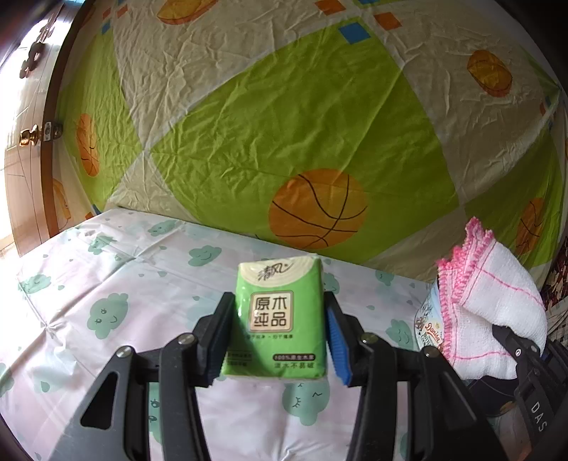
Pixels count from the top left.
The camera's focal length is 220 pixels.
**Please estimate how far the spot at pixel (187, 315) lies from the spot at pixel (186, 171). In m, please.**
0.231

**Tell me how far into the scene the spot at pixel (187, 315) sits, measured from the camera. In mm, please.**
205

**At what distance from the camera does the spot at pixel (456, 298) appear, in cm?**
10.6

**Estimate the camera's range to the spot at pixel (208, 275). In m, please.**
0.277

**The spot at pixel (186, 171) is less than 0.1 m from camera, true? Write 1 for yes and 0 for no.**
0

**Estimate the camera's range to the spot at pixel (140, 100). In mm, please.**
269

